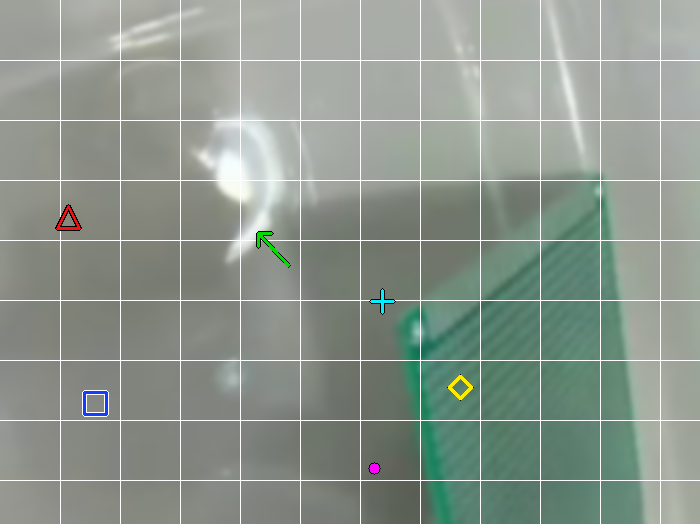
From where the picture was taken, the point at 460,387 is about 4.9in away.
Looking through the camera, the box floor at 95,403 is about 6.9in away.
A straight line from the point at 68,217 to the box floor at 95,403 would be 1.3in long.
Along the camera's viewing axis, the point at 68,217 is 6.6in out.
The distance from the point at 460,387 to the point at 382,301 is 2.4in.
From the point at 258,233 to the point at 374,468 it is 2.0in.
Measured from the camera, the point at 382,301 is 7.2in away.
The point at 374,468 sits 7.5in from the camera.
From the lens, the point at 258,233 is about 7.0in away.
